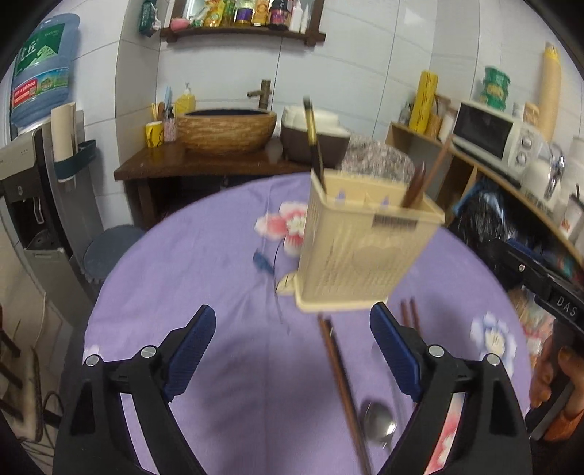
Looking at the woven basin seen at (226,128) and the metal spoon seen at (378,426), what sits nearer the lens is the metal spoon.
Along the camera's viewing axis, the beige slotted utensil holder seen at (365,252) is 8.5 inches out.
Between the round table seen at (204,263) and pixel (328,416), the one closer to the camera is pixel (328,416).
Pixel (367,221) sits 7.5 inches from the camera.
